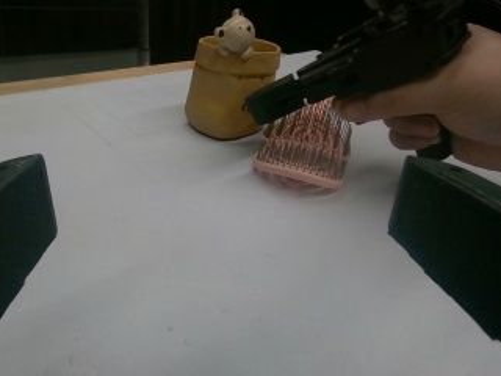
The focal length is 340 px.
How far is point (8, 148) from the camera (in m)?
0.27
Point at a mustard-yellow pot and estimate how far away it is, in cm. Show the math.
Pixel: (229, 86)
Opposite edges: (212, 136), (249, 21)
Span in pixels = sqrt((249 - 212)^2 + (136 - 21)^2) = 121 px
Physical span ≈ 9.8 cm
Depth = focal length * physical span / span in pixels = 340 * 9.8 / 121 = 27.5 cm
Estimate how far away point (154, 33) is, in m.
1.86
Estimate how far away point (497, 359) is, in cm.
15.5
